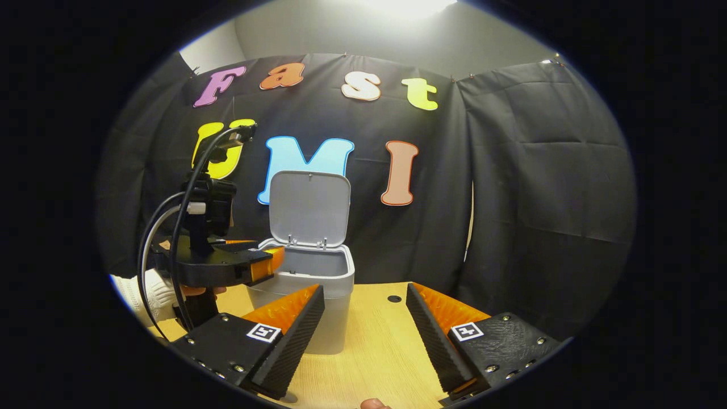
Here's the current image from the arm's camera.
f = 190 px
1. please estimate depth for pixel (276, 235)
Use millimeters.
412 mm.
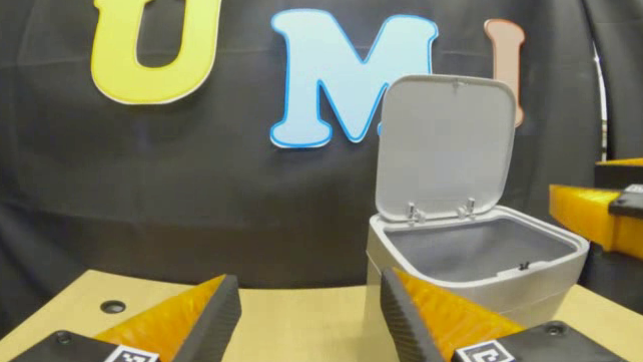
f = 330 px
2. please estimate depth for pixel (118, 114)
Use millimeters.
602 mm.
